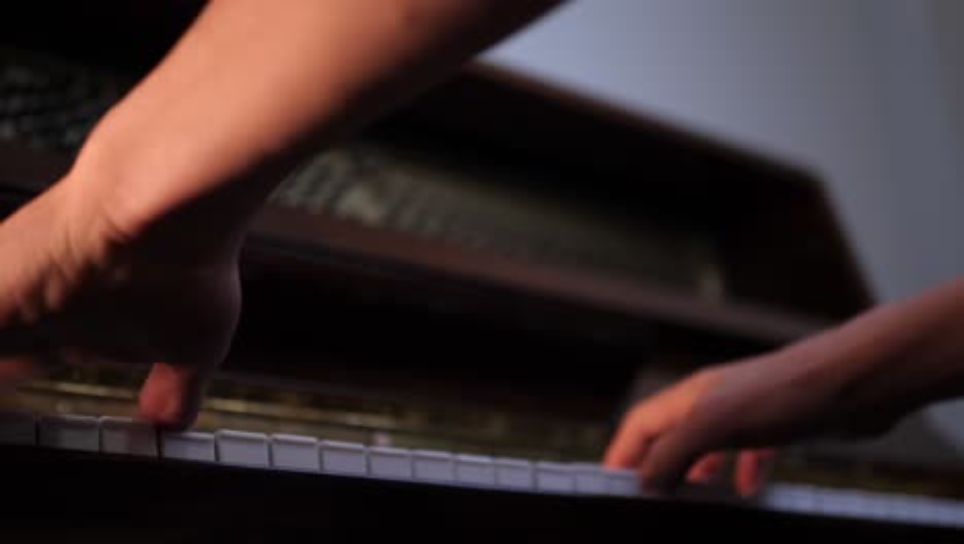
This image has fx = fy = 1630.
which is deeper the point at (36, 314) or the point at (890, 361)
The point at (890, 361).
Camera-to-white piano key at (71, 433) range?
61.2 centimetres.
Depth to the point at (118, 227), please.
54.8 centimetres.
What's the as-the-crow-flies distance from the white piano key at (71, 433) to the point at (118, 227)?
10.4 centimetres.
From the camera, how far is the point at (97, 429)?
61.7 centimetres.
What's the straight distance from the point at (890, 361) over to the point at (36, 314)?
42.1 centimetres.
